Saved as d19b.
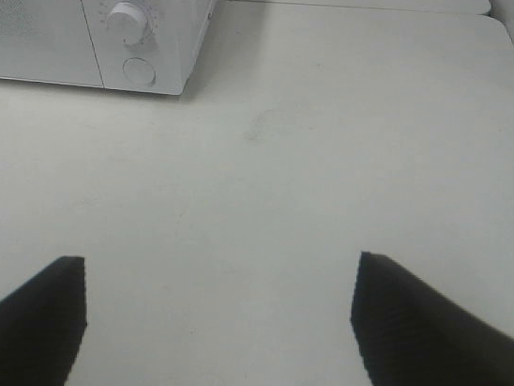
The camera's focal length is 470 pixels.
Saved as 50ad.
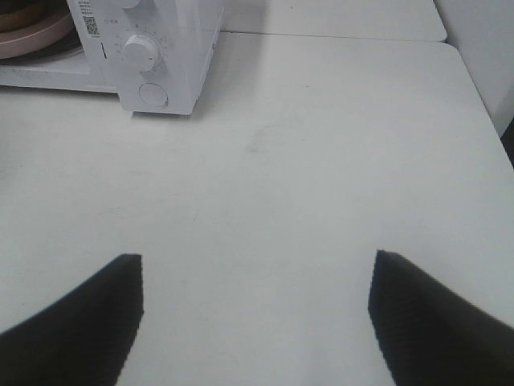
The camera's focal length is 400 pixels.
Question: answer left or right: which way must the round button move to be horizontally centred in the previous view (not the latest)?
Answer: Right.

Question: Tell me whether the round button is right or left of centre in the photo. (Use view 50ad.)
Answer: Left.

